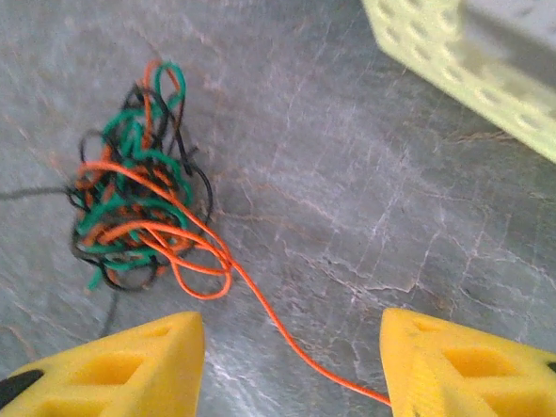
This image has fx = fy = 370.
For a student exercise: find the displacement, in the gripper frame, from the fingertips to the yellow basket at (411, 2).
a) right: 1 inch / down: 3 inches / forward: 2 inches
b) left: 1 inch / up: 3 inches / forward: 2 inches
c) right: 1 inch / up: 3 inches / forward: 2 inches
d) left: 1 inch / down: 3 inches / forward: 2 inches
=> c
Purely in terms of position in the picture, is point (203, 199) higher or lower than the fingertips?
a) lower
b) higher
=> b
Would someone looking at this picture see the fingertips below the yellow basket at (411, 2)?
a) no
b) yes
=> b
